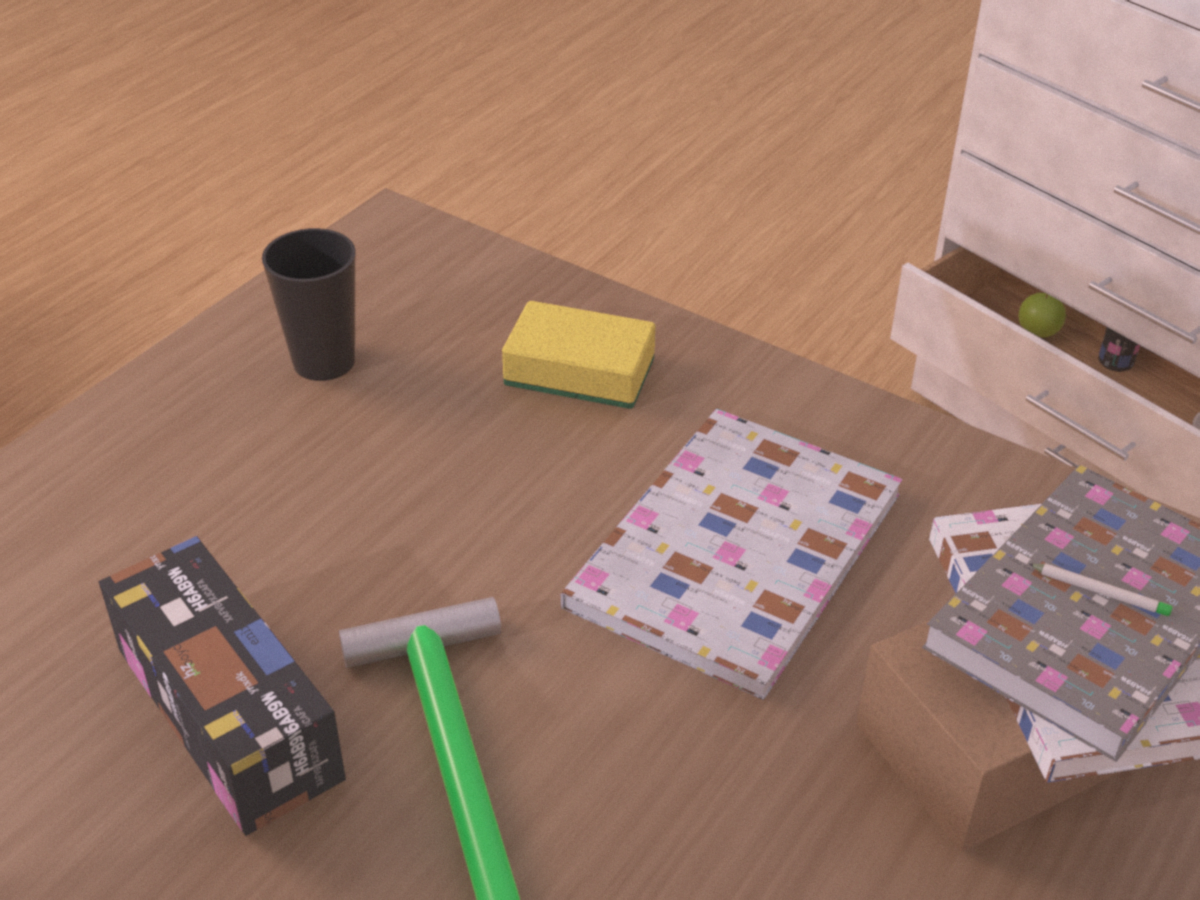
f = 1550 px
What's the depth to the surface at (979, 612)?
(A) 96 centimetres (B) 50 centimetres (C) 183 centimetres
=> A
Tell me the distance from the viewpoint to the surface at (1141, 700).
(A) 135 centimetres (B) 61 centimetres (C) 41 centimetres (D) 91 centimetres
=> D
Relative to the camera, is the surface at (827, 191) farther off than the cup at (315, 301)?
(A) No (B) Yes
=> B
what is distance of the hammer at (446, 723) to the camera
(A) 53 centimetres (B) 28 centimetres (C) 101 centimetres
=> C
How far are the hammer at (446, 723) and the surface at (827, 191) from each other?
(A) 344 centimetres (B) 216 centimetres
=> B
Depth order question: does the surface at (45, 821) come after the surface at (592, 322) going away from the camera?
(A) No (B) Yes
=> A
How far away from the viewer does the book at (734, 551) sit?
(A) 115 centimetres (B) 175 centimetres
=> A
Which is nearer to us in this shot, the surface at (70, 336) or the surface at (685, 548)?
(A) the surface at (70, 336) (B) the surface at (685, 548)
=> B
